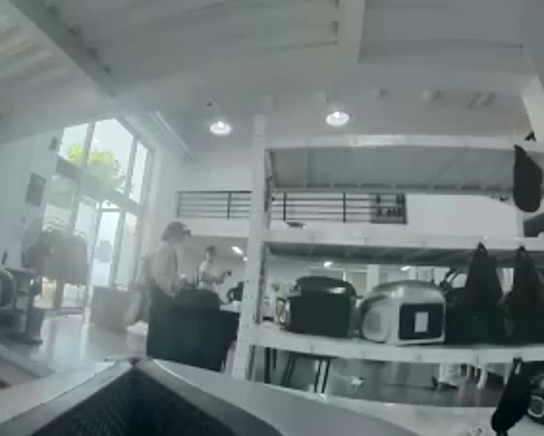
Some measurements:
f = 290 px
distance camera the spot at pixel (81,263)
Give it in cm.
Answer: 381.1 centimetres or so.
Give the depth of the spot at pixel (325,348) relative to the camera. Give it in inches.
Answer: That's 43.9 inches.
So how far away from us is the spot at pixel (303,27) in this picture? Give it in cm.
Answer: I'd estimate 185.2 centimetres.
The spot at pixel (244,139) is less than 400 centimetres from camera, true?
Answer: nope
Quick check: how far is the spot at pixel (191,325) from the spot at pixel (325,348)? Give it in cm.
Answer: Close to 84.5 centimetres.
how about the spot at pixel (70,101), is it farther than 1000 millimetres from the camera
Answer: yep
